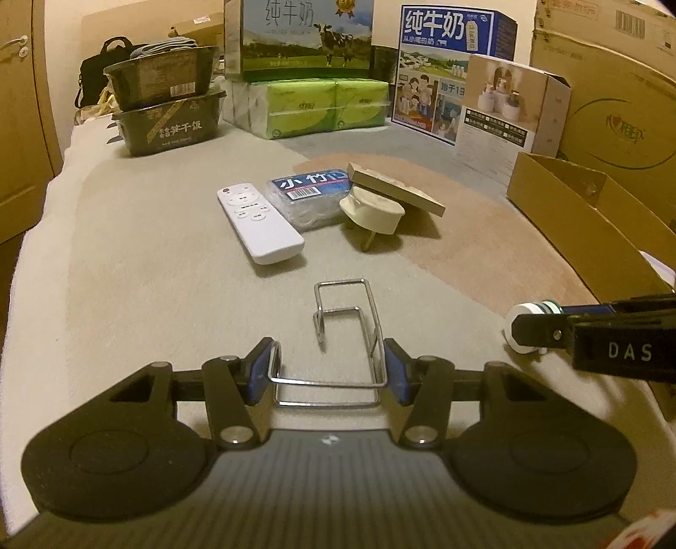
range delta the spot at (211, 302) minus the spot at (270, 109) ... -24.6cm.
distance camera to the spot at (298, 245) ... 22.0cm.
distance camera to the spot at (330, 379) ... 15.9cm.
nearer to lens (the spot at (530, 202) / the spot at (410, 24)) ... The spot at (530, 202).
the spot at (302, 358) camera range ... 16.9cm.
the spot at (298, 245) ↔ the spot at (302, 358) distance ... 8.4cm.
